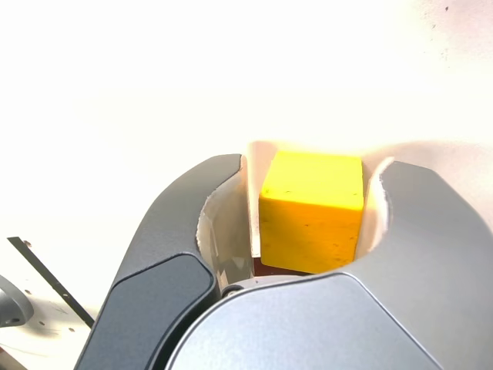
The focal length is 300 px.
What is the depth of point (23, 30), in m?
0.159
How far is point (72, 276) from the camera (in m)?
0.290
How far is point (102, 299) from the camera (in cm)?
29.6
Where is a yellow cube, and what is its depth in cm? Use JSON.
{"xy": [310, 200], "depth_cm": 11.2}
